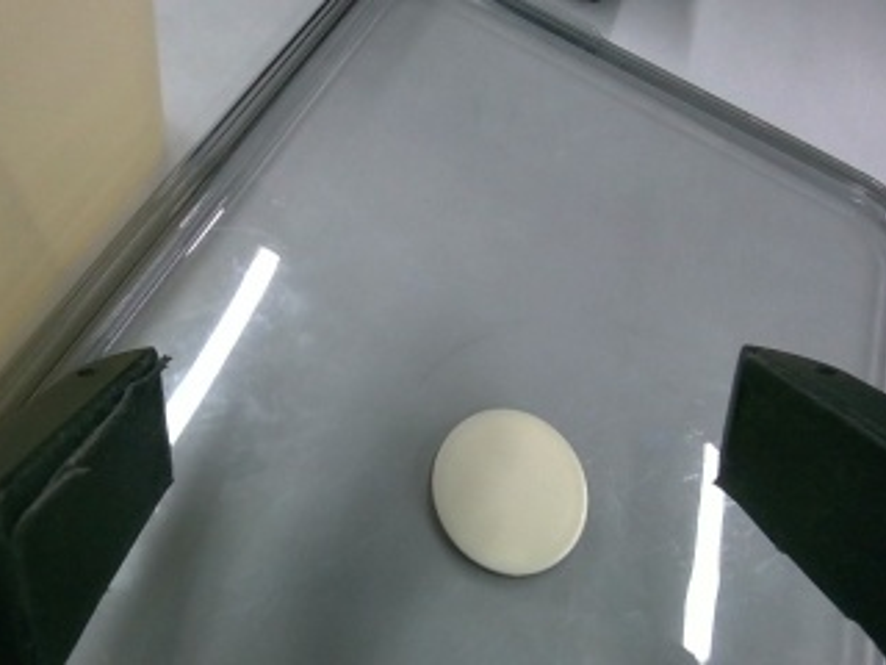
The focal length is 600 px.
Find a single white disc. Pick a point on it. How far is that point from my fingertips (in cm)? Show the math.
Where the fingertips would meet: pixel (436, 372), depth ≈ 11.4 cm
Single white disc: pixel (510, 489), depth ≈ 12.9 cm
Forward = object depth - fingertip depth = 12.9 - 11.4 = 1.5 cm
Right of the fingertips ≈ 1.8 cm
Down from the fingertips ≈ 2.6 cm
Total distance = √(forward² + right² + down²) = √(1.5² + 1.8² + 2.6²) = 3.5 cm
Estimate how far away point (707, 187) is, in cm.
18.4
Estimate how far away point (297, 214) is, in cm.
15.1
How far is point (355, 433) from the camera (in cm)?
13.2
